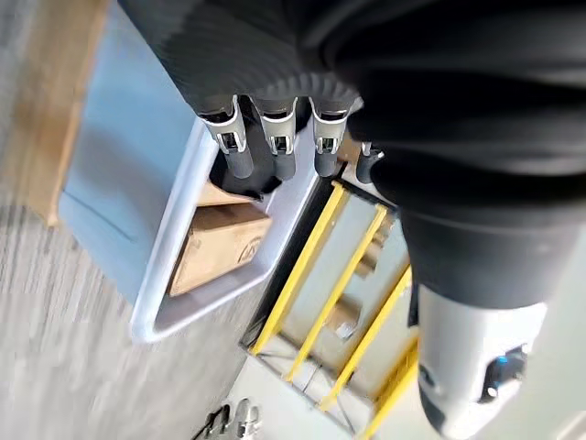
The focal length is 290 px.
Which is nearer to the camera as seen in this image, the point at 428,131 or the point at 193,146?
the point at 428,131

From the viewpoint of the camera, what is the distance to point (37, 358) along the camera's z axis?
780 millimetres

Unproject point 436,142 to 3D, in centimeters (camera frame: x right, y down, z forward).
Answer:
(2.4, -1.7, 5.1)

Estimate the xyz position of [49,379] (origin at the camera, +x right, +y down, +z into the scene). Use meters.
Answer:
(-0.742, 0.424, 0.850)

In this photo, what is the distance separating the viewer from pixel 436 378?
0.068 m

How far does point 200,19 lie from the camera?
0.214 ft

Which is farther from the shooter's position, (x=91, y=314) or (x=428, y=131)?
(x=91, y=314)

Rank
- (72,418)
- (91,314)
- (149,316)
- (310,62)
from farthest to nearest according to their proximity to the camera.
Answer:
(72,418) > (91,314) > (149,316) > (310,62)

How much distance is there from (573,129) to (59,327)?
106.5cm

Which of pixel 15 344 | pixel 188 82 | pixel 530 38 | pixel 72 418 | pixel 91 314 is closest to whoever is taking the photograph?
pixel 530 38

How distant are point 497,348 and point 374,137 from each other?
51 millimetres

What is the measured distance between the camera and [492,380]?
0.061 m

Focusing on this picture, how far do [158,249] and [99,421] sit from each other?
1.257 metres

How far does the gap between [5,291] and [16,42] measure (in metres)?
0.504

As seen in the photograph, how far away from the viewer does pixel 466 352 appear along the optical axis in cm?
6.1

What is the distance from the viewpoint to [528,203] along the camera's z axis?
47mm

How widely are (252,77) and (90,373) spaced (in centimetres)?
125.3

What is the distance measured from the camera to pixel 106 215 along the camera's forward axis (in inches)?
16.84

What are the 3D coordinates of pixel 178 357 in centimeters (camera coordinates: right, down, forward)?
(-59.6, 59.8, 141.7)

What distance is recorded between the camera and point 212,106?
10.8cm

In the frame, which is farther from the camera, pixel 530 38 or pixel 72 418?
pixel 72 418

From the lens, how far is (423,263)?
63 mm
